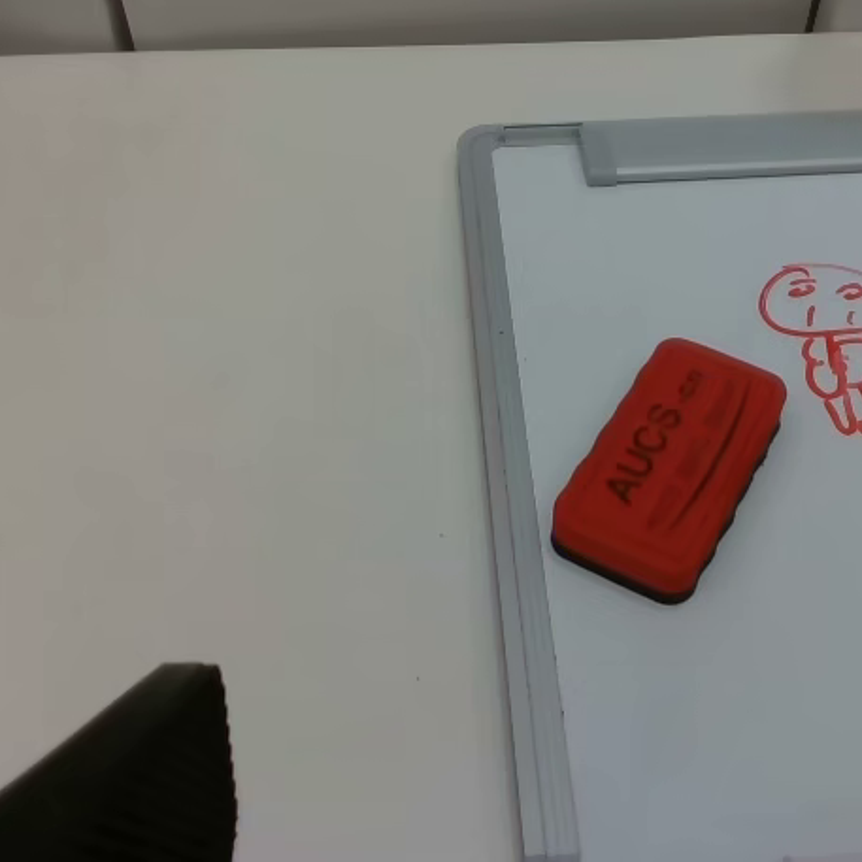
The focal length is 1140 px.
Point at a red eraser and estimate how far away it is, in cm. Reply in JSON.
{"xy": [672, 468], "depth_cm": 43.0}
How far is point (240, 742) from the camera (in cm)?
38.0
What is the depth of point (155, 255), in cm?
52.8
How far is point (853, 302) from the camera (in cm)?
52.3
